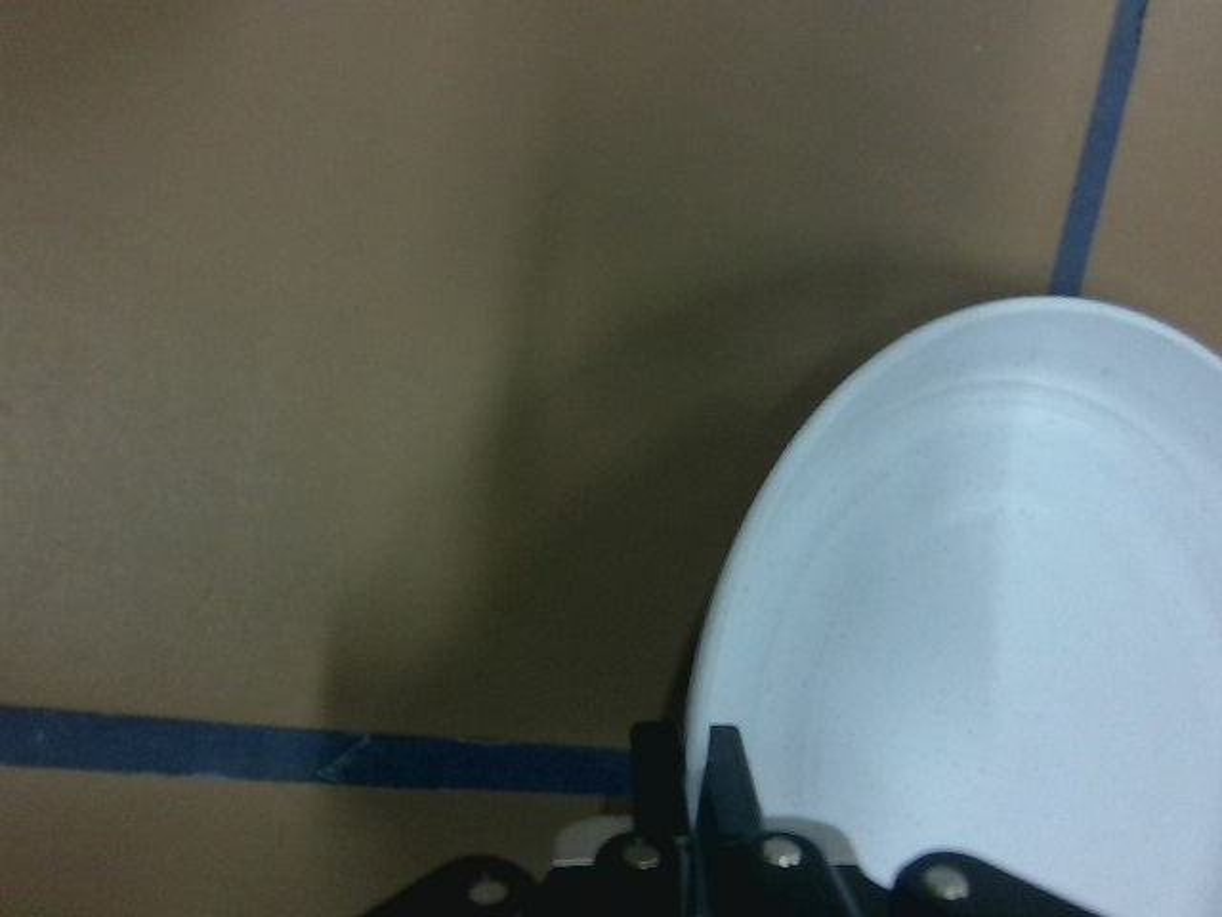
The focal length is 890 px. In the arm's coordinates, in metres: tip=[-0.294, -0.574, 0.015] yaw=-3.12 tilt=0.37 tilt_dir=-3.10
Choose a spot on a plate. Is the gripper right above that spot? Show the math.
Plate: pixel (961, 644)
Spot straight below the gripper: (637, 732)
Gap right in the picture ≈ 0.084 m
Gap up in the picture ≈ 0.007 m
Picture right, in the arm's axes = (cos(yaw), sin(yaw)) = (cos(-3.12), sin(-3.12)) = (-1.000, -0.022)
Picture up, in the arm's axes = (-sin(yaw), cos(yaw)) = (0.022, -1.000)
Move = gap right × picture right + gap up × picture up = 0.084 × (-1.000, -0.022) + 0.007 × (0.022, -1.000) = (-0.084, -0.009) m
Goal = tip + move = (-0.294, -0.574) + (-0.084, -0.009) = (-0.378, -0.583) m
Length of the move = √((-0.084)² + (-0.009)²) = 0.084 m
Lined up (within 0.02 m)? 0.084 ≥ 0.02, so no
